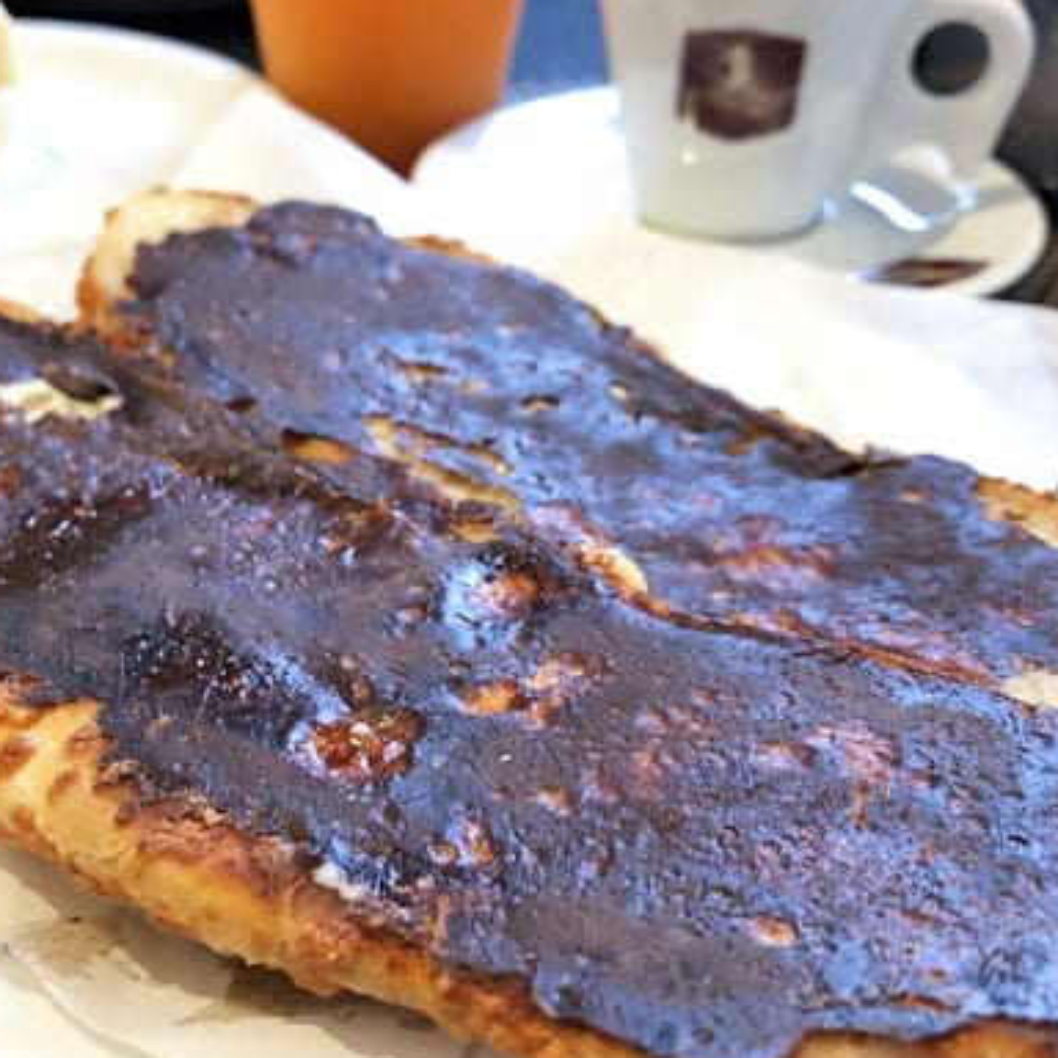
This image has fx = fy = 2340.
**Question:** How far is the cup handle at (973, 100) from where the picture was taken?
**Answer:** 42.8cm.

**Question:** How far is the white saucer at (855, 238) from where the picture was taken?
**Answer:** 42.6cm.

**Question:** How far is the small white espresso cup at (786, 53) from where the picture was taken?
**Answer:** 41.2cm.

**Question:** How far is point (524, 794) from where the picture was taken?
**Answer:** 27.3cm.

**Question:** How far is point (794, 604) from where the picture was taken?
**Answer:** 30.6cm.

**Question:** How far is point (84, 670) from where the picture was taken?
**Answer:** 28.6cm.

